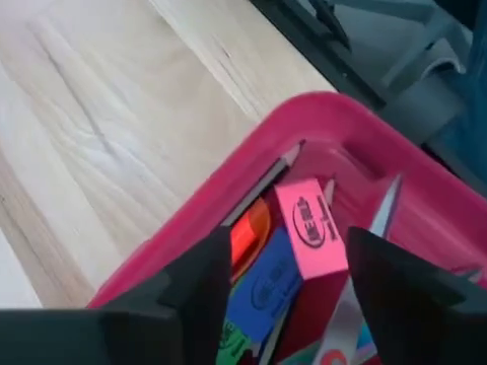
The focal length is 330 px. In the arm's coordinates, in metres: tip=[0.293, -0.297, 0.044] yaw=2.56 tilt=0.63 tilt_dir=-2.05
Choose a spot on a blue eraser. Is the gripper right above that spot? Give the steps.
Blue eraser: at (264, 289)
Going straight down, the gripper lands at: (291, 249)
Offset right in the image ≈ -0.011 m
Offset up in the image ≈ -0.016 m
Image right, in the arm's axes = (cos(yaw), sin(yaw)) = (cos(2.56), sin(2.56)) = (-0.836, 0.549)
Image up, in the arm's axes = (-sin(yaw), cos(yaw)) = (-0.549, -0.836)
Move = offset right × image right + offset up × image up = -0.011 × (-0.836, 0.549) + (-0.016) × (-0.549, -0.836) = (0.018, 0.007) m
Target = tip + move = (0.293, -0.297) + (0.018, 0.007) = (0.311, -0.290) m
Distance to move = √(0.018² + 0.007²) = 0.019 m
Lined up (within 0.02 m)? 0.019 < 0.02, so yes
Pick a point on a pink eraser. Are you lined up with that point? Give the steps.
Pink eraser: at (314, 229)
Going straight down, the gripper lands at: (291, 249)
Offset right in the image ≈ 0.010 m
Offset up in the image ≈ 0.008 m
Image right, in the arm's axes = (cos(yaw), sin(yaw)) = (cos(2.56), sin(2.56)) = (-0.836, 0.549)
Image up, in the arm's axes = (-sin(yaw), cos(yaw)) = (-0.549, -0.836)
Move = offset right × image right + offset up × image up = 0.010 × (-0.836, 0.549) + 0.008 × (-0.549, -0.836) = (-0.013, -0.001) m
Target = tip + move = (0.293, -0.297) + (-0.013, -0.001) = (0.280, -0.298) m
Distance to move = √((-0.013)² + (-0.001)²) = 0.013 m
Lined up (within 0.02 m)? 0.013 < 0.02, so yes
